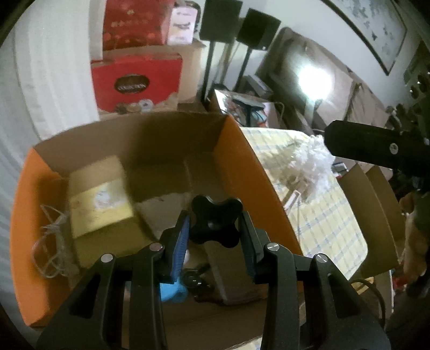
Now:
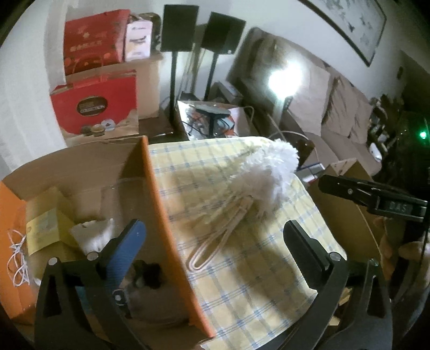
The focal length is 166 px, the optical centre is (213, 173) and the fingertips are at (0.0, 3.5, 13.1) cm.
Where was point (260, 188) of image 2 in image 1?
[316, 174]
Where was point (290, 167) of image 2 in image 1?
[331, 160]
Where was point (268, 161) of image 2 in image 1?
[318, 152]
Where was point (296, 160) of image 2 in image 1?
[333, 156]
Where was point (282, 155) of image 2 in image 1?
[326, 149]
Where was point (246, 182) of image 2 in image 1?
[304, 168]
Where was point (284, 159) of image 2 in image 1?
[327, 153]
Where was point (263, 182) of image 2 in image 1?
[318, 170]
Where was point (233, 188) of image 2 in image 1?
[287, 173]
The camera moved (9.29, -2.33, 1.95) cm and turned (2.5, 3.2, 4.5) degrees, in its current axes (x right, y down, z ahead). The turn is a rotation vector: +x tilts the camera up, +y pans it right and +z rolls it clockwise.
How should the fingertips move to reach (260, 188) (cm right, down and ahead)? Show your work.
Match in image 1: (316, 174)
Lens distortion: too large to triangulate
Estimated depth ≈ 24.0 cm
Right of the camera ≈ 7.0 cm
Down from the camera ≈ 2.2 cm
From the fingertips = (right, down, depth) - fingertips = (7.0, 2.2, 24.0) - (0.0, 3.5, 13.1) = (7.0, -1.3, 10.9) cm
If I closed now, would that point be between the fingertips? no
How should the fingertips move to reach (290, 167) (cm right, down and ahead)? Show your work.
Match in image 1: (331, 160)
Lens distortion: too large to triangulate
Estimated depth ≈ 30.8 cm
Right of the camera ≈ 15.5 cm
Down from the camera ≈ -1.3 cm
From the fingertips = (right, down, depth) - fingertips = (15.5, -1.3, 30.8) - (0.0, 3.5, 13.1) = (15.5, -4.8, 17.7) cm
If I closed now, would that point be between the fingertips? no
